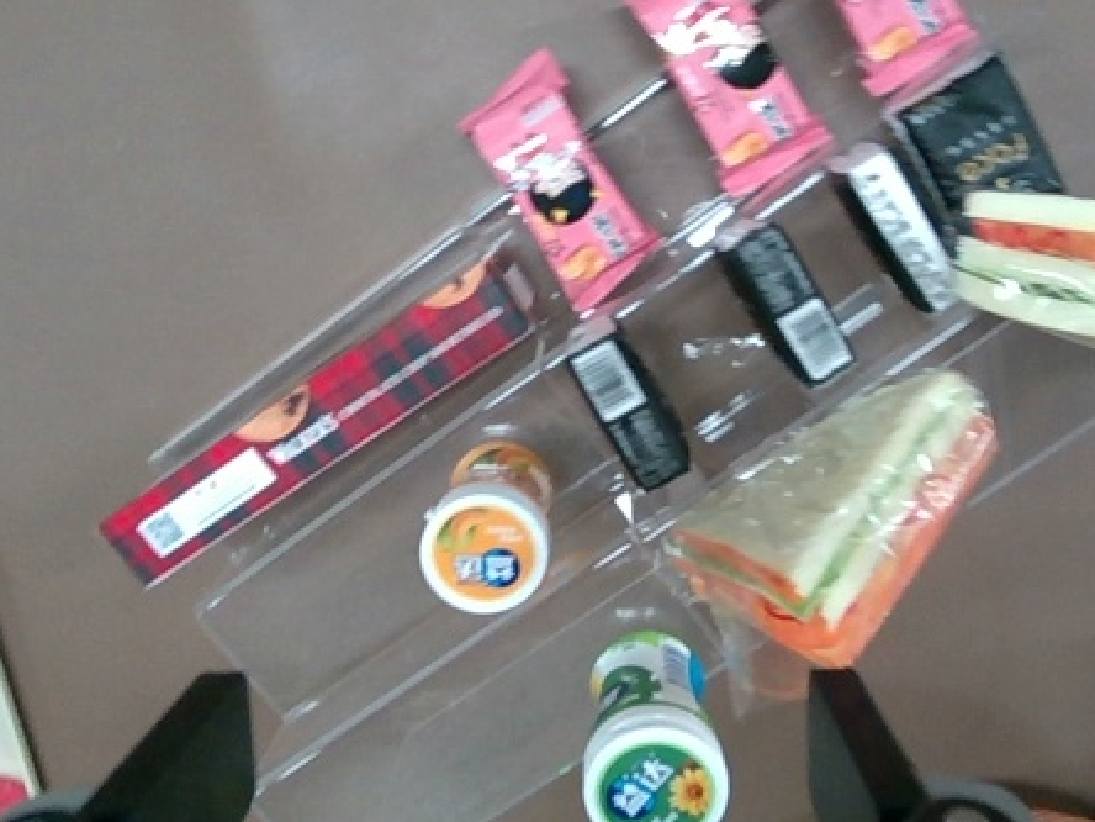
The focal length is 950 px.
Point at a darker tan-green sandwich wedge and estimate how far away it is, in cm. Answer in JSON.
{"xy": [844, 512], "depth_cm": 33.7}
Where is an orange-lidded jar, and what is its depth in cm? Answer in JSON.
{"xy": [484, 549], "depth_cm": 40.6}
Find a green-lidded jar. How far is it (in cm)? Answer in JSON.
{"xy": [657, 771], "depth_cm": 36.0}
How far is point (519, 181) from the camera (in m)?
0.48
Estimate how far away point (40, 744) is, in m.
0.61
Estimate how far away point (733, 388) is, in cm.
55.6
